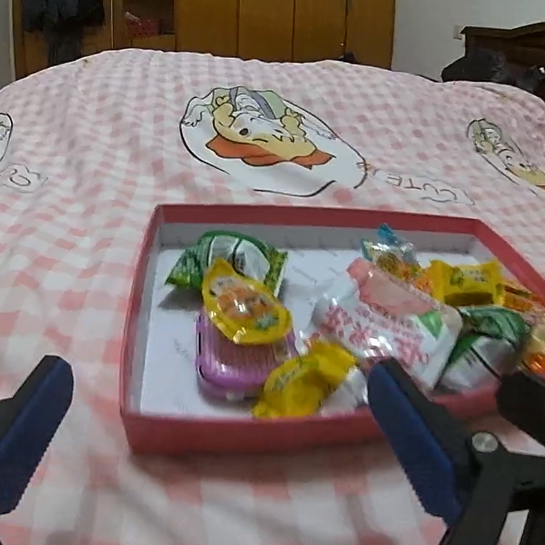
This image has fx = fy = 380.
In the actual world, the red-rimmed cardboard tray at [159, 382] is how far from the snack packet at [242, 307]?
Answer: 0.055 m
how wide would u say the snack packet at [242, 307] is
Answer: 0.045 m
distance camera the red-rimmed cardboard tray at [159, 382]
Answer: 0.174 m
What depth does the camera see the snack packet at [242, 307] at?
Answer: 0.169 m
